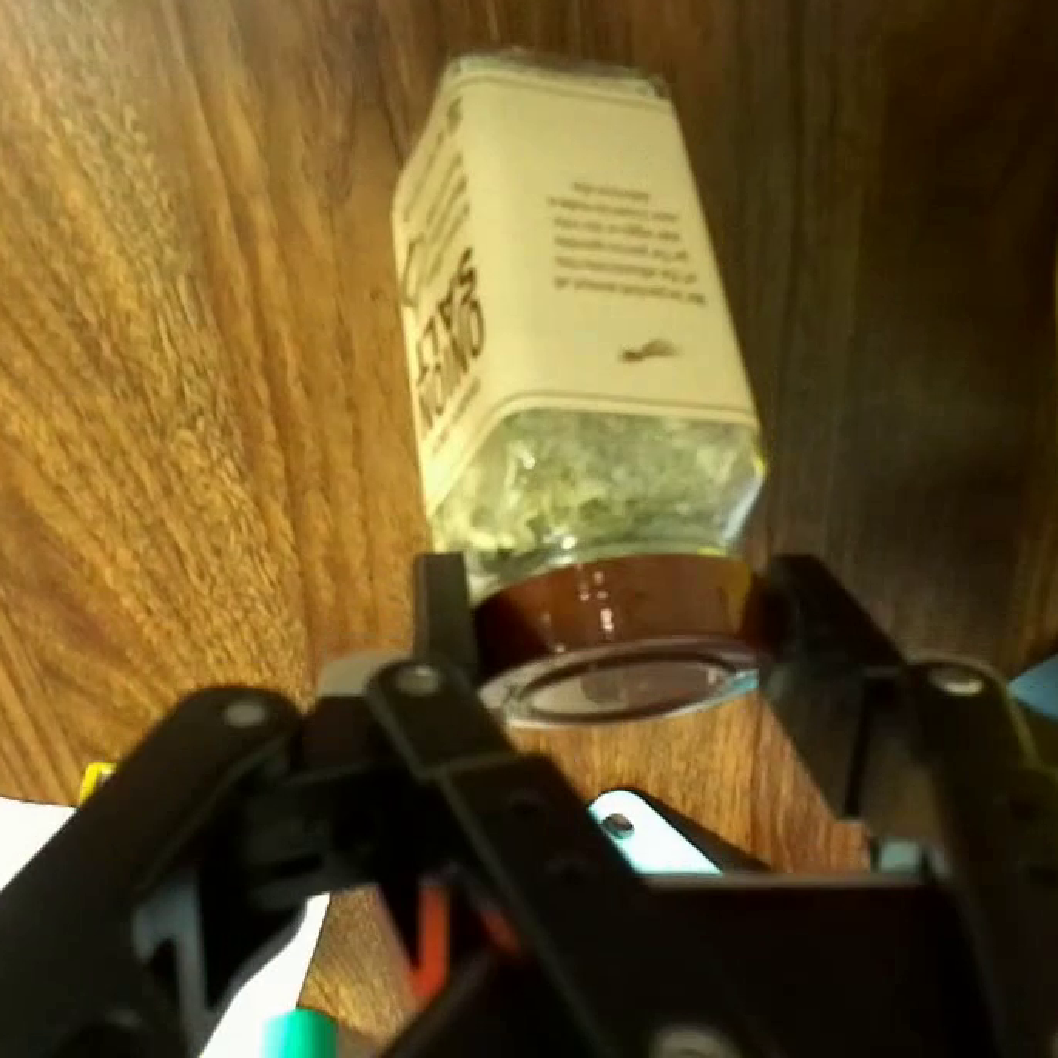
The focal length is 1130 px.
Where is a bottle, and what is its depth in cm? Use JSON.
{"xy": [589, 451], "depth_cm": 15.4}
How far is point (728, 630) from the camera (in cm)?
15.0
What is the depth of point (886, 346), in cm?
27.6
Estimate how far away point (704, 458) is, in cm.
15.9
